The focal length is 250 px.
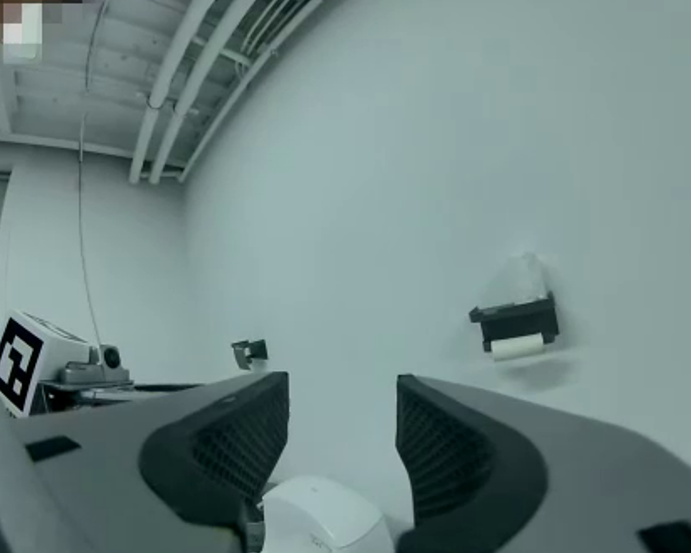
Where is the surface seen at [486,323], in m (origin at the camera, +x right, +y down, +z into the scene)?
(0.340, 0.119, 0.569)

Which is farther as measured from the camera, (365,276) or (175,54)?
(175,54)

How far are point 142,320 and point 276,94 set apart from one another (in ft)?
6.453

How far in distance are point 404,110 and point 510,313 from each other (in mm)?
656

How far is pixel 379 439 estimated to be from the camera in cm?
79.9

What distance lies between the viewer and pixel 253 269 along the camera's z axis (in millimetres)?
1293

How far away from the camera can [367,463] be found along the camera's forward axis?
0.835 meters

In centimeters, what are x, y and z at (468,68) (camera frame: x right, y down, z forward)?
(35.4, -58.6, 53.9)

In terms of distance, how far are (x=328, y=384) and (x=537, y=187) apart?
3.025ft

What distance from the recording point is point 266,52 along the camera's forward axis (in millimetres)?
1055

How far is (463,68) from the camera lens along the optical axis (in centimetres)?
54.8

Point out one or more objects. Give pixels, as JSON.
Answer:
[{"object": "holder", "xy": [516, 320]}]

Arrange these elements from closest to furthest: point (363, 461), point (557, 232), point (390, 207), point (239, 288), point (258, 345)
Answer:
point (557, 232) → point (390, 207) → point (363, 461) → point (258, 345) → point (239, 288)

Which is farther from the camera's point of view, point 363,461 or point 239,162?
point 239,162

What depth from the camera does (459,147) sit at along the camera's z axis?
0.590 metres

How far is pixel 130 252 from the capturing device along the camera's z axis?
5.920 ft

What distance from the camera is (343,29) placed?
82.5cm

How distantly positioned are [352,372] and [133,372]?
6.166 feet
